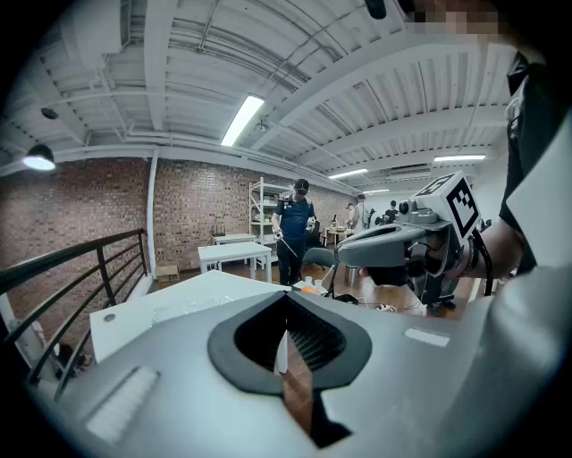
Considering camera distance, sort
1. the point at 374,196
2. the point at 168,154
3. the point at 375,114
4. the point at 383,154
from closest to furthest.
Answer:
the point at 375,114 < the point at 168,154 < the point at 383,154 < the point at 374,196

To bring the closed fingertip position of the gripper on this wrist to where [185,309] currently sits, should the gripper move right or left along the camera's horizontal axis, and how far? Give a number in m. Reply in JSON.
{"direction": "left", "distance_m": 0.411}

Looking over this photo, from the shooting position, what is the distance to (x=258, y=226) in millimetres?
3164

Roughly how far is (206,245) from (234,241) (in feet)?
2.347

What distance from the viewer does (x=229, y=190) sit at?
2.794 metres

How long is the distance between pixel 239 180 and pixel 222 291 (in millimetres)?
2789

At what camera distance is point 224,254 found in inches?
49.63

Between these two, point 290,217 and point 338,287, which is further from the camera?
point 338,287

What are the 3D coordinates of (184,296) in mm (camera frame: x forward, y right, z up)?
(508, -473, -335)

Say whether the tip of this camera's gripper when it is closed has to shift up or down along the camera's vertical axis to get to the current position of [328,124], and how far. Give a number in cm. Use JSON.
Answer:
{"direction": "up", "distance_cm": 184.1}

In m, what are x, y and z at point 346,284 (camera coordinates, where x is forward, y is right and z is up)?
(2.032, 1.025, -0.971)

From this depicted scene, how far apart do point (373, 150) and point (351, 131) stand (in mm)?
906

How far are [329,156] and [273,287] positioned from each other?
10.907 feet

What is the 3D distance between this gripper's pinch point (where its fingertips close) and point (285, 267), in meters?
1.818

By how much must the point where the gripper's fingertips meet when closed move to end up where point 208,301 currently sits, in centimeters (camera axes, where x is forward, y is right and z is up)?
(39.8, -34.6, -28.1)

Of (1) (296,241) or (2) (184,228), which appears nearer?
(1) (296,241)

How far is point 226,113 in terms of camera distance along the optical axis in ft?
5.518

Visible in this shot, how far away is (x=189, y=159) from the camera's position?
2212mm

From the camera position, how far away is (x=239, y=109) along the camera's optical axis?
123.7cm

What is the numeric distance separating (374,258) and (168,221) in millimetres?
3004

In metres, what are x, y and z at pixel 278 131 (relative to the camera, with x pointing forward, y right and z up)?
(2.031, -0.108, 1.623)

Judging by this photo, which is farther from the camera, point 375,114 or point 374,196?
point 374,196

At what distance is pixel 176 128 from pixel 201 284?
2857 millimetres

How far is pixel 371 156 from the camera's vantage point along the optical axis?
2854 mm

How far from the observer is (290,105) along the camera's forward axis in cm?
154.6

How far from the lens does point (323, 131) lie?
2.218 m

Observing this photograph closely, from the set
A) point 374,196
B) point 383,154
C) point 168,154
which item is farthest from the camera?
point 374,196
